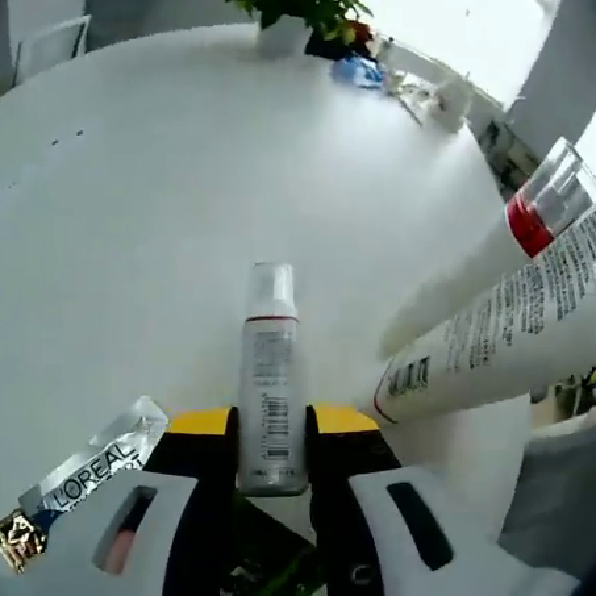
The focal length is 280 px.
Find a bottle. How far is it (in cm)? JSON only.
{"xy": [270, 399], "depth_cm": 10.1}
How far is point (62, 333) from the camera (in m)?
0.141
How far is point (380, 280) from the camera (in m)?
0.206
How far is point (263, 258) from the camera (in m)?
0.195
